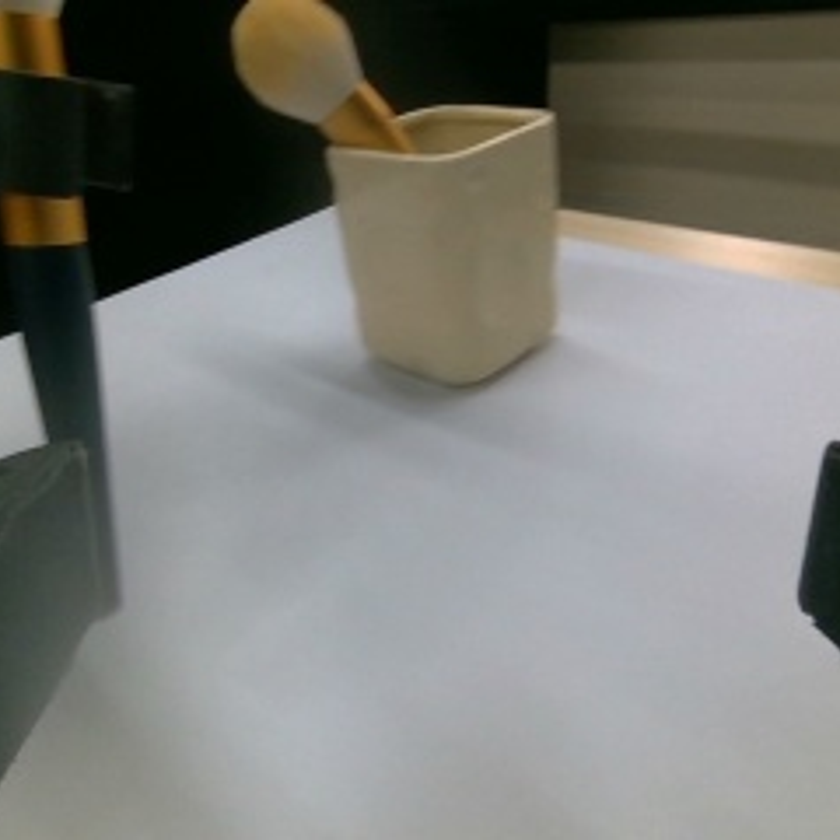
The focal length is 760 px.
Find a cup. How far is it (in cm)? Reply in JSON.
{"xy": [446, 211], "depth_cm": 30.5}
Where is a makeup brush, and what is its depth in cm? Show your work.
Location: (302, 78)
Edge pixels: (272, 107), (359, 60)
Span in pixels = sqrt((359 - 272)^2 + (107 - 60)^2) = 99 px
True span: about 4.1 cm
Depth = focal length * true span / span in pixels = 760 * 4.1 / 99 = 31.5 cm
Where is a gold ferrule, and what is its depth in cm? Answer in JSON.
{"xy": [19, 40], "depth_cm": 16.1}
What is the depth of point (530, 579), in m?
0.247
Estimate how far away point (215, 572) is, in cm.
27.3
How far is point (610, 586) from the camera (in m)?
0.239
